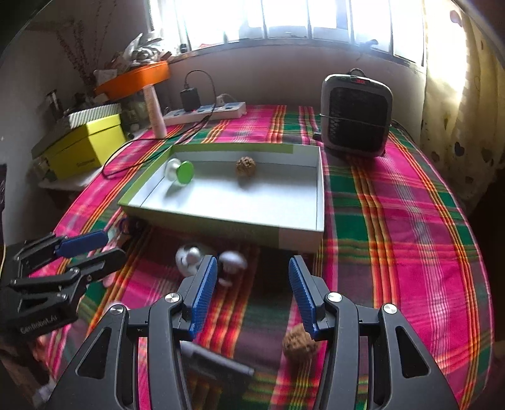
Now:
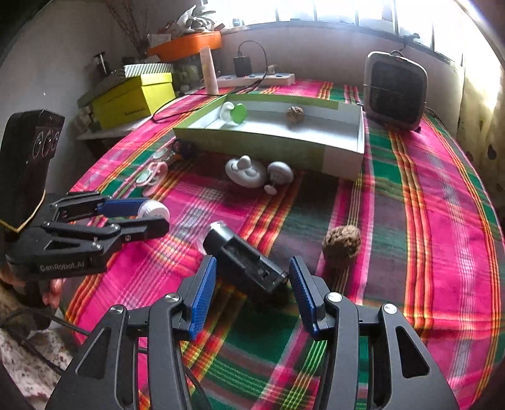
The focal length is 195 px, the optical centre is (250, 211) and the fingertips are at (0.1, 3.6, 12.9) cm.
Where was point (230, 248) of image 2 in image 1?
[194, 362]
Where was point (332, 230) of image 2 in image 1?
[290, 332]
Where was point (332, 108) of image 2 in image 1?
[286, 152]
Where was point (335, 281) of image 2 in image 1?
[299, 371]
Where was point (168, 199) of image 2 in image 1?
[127, 292]
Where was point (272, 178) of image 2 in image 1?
[225, 269]
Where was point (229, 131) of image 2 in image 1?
[174, 212]
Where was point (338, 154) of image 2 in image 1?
[295, 233]
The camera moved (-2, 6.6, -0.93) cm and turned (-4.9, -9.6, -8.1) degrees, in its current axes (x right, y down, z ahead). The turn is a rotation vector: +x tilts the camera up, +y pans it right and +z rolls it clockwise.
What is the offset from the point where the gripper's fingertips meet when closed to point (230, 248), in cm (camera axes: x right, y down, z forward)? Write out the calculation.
Match in image 1: (194, 362)
Lens distortion: too large to triangulate
Depth ≈ 12.5 cm
Right of the camera = (x − centre x) × depth / focal length = (230 − 250) × 12.5 / 195 = -1.3 cm
Down from the camera = (y − centre y) × depth / focal length = (248 − 211) × 12.5 / 195 = 2.4 cm
From the fingertips = (right, down, depth) − fingertips = (-1.3, 2.4, 12.5) − (0.1, 3.6, 12.9) = (-1.4, -1.2, -0.4) cm
Is that point where the fingertips would close? maybe
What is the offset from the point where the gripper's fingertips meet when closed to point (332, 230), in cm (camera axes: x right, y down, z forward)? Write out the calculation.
Match in image 1: (290, 332)
Lens distortion: too large to triangulate
Depth ≈ 12.3 cm
Right of the camera ≈ 5.5 cm
Down from the camera ≈ 1.3 cm
From the fingertips = (right, down, depth) − fingertips = (5.5, 1.3, 12.3) − (0.1, 3.6, 12.9) = (5.4, -2.3, -0.6) cm
Is that point where the fingertips would close? no
